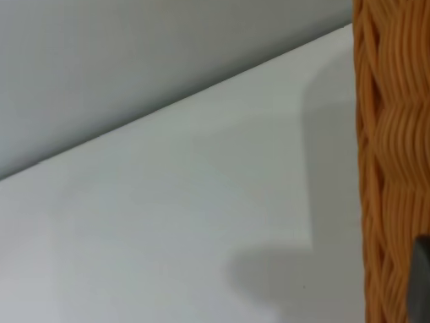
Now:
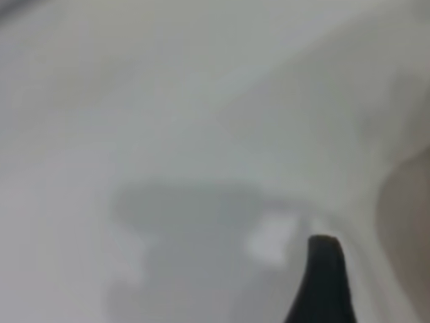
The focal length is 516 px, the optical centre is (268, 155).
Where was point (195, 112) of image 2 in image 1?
[246, 237]
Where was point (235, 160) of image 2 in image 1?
[279, 296]
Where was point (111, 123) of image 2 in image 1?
[162, 236]
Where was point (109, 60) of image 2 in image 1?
[173, 173]
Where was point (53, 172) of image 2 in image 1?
[99, 279]
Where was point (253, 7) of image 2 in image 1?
[323, 135]
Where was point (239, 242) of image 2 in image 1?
out of view
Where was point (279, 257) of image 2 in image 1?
out of view
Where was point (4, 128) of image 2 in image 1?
[65, 228]
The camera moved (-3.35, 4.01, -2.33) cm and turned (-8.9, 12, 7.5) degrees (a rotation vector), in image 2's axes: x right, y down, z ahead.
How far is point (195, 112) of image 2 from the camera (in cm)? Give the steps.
In image 1: (246, 237)
Lens distortion: small
Corrected for the turn = (246, 237) rotated by (8.9, -12, -7.5) degrees = (142, 167)
Disparity in y = 167 - 112 = 55 px
Pixels from centre = 167 - 155 = 12 px
Depth = (focal length · move down - pixels from centre · move ahead) / disparity = (516 · 4.01 - 12 · (-2.33)) / 55 = (2069.16 - (-27.96)) / 55 = 2097.12 / 55 = 38.1 cm
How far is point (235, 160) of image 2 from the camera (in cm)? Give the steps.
In image 1: (279, 296)
Lens distortion: small
Corrected for the turn = (279, 296) rotated by (8.9, -12, -7.5) degrees = (184, 219)
Disparity in y = 219 - 160 = 59 px
Pixels from centre = 219 - 155 = 64 px
Depth = (focal length · move down - pixels from centre · move ahead) / disparity = (516 · 4.01 - 64 · (-2.33)) / 59 = (2069.16 - (-149.12)) / 59 = 2218.28 / 59 = 37.6 cm
